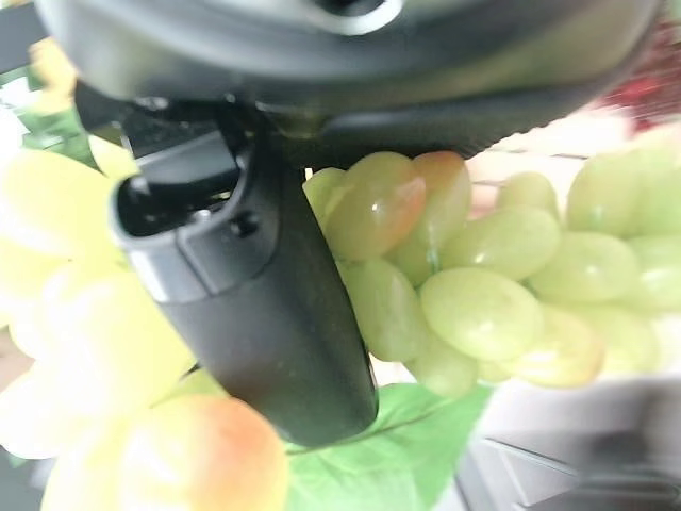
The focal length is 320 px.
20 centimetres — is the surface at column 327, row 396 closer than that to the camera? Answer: Yes
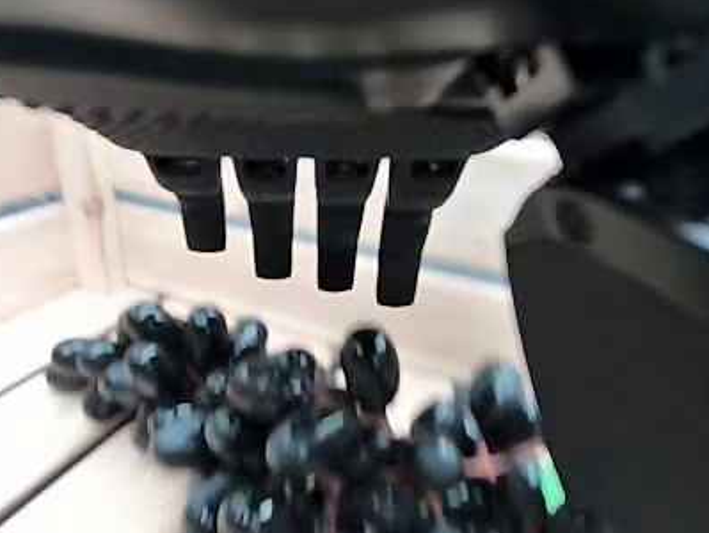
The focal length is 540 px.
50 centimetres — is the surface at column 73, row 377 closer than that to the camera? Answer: Yes
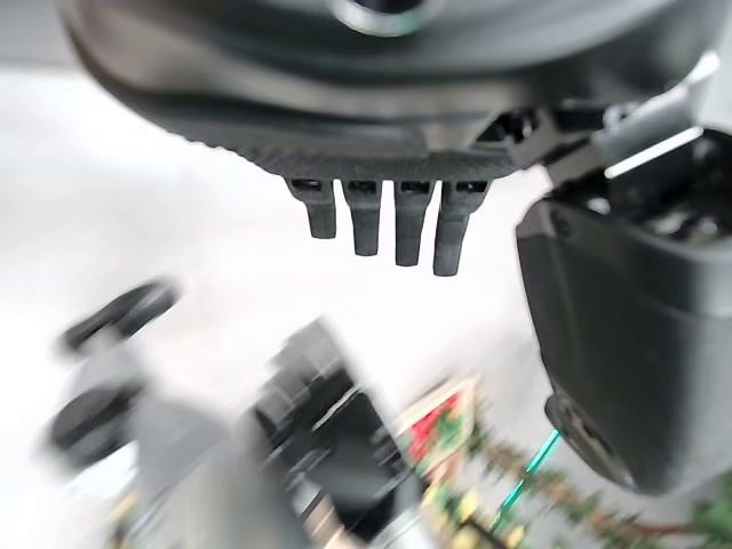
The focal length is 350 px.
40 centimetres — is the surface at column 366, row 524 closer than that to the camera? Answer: Yes
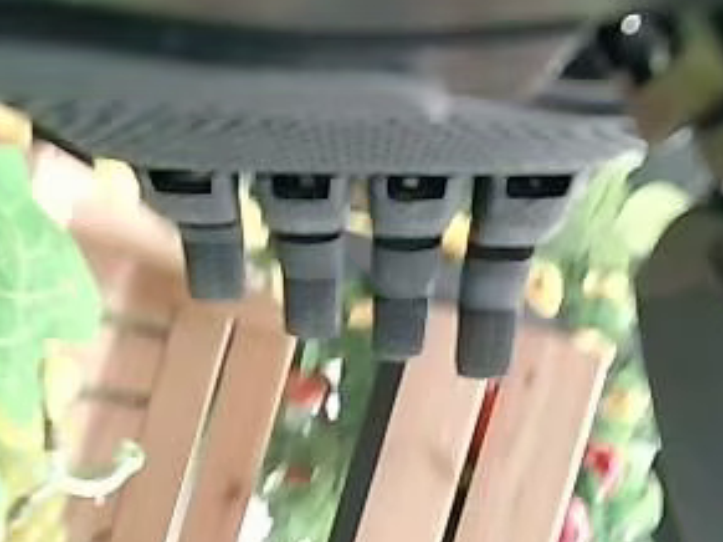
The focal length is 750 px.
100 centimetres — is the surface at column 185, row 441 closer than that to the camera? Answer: Yes
